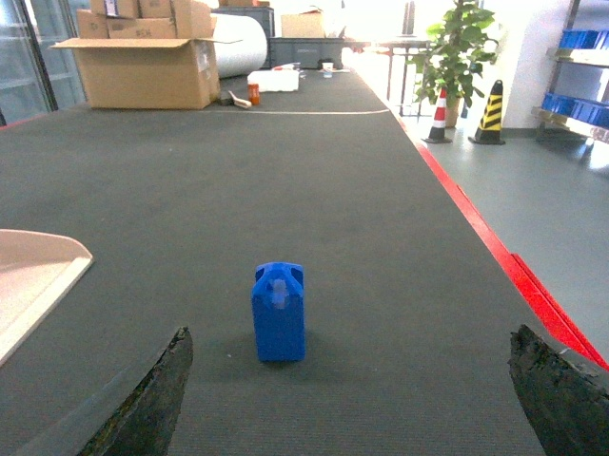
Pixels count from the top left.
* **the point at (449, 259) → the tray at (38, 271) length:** 21.8 inches
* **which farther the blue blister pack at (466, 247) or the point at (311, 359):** not in the image
